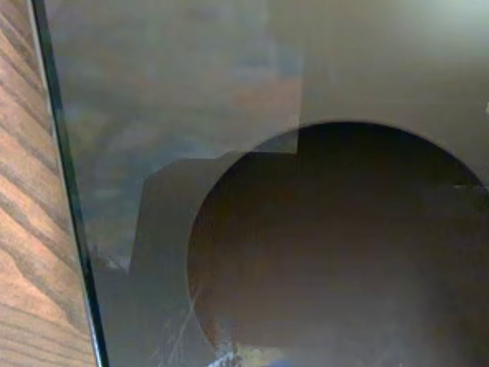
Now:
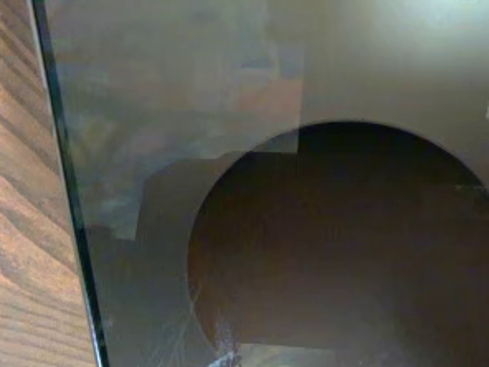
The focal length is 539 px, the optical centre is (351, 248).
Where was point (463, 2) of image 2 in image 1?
moved
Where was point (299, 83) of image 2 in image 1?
moved
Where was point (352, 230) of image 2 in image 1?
moved
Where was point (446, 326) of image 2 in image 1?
moved
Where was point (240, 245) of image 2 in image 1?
moved
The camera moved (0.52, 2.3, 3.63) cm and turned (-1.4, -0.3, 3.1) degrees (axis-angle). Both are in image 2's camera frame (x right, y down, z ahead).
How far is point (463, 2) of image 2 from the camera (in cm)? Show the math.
Same point in image 1: it moved, so can't triangulate
Depth ≈ 6.1 cm
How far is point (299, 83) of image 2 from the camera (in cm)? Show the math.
Same point in image 1: it moved, so can't triangulate
Depth ≈ 6.5 cm
